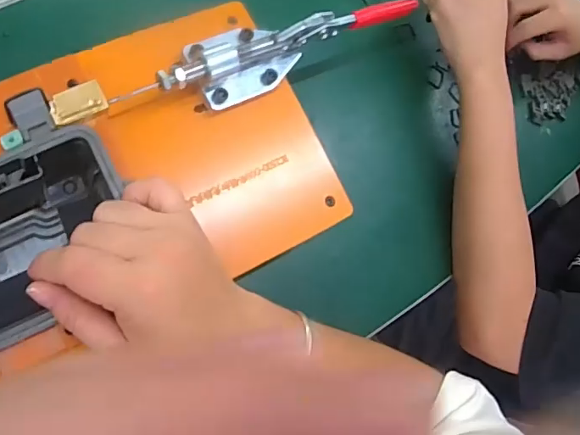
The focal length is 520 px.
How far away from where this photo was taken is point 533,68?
0.612 m

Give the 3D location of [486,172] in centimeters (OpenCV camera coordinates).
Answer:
(18.5, -4.0, 46.1)

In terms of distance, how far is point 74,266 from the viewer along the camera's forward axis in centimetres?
22.9

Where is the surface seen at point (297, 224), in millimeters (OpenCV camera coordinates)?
(5, 5, 350)

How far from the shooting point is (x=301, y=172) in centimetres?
36.1

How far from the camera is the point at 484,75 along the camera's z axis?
450 mm

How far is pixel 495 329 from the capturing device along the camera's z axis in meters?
0.460

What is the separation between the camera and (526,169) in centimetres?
59.0

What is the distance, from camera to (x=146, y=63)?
12.70 inches

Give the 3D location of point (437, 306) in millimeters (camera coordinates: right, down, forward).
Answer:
(217, 125, 726)

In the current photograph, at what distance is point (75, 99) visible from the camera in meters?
0.276

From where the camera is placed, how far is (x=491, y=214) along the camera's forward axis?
46.2 centimetres

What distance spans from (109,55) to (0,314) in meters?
0.185
